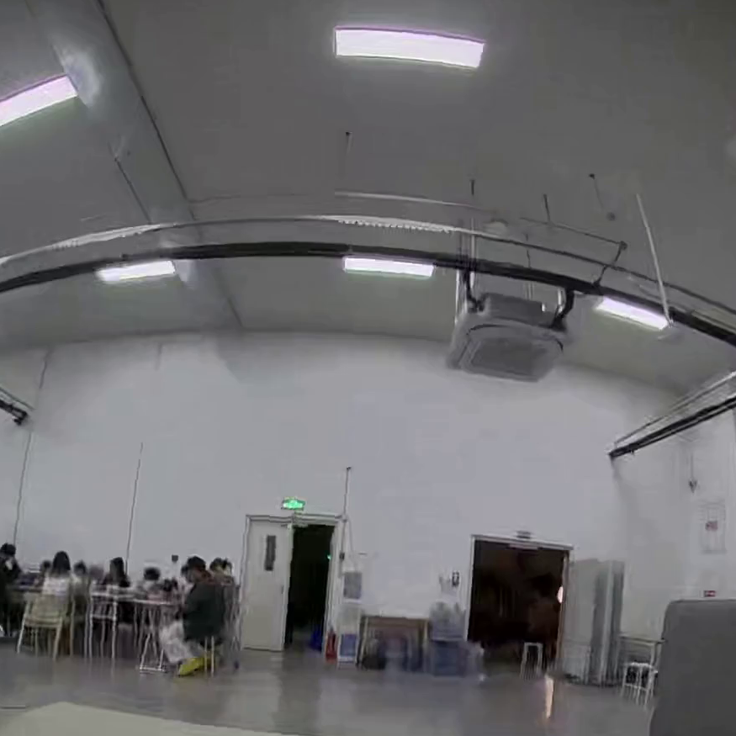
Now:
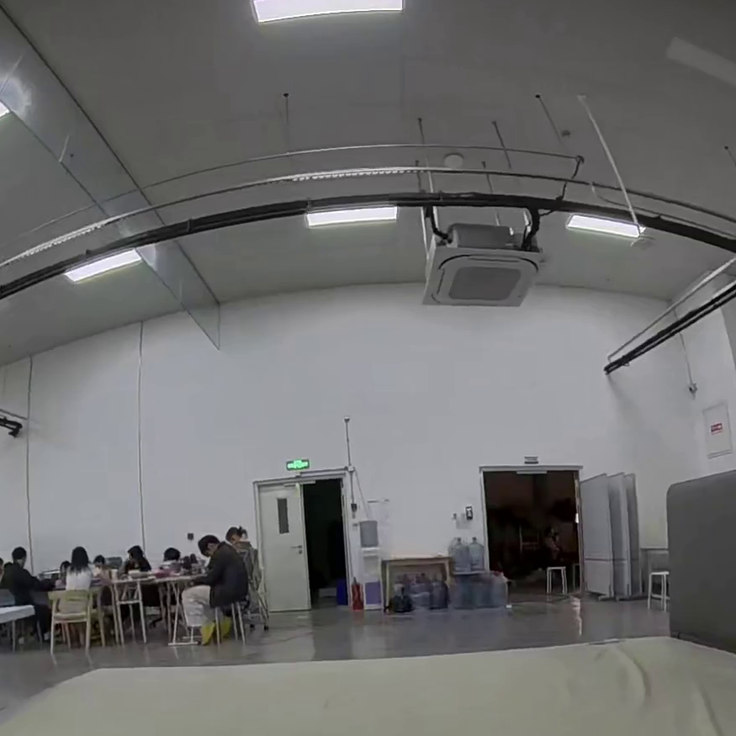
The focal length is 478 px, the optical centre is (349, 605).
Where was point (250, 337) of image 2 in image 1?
[267, 370]
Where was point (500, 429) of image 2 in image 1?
[499, 500]
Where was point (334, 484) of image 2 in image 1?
[325, 530]
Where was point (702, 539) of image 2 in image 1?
[697, 662]
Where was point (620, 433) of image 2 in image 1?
[615, 519]
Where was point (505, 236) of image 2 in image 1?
[536, 312]
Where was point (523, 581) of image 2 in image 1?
[497, 652]
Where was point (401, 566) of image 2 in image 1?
[380, 623]
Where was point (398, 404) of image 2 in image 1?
[401, 460]
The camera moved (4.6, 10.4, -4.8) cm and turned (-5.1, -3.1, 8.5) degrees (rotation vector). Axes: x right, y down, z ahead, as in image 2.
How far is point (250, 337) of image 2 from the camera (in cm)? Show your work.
Same point in image 1: (267, 370)
Lens distortion: too large to triangulate
Estimated depth: about 694.9 cm
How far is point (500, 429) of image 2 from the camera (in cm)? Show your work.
Same point in image 1: (499, 500)
Lens distortion: too large to triangulate
Estimated depth: about 691.0 cm
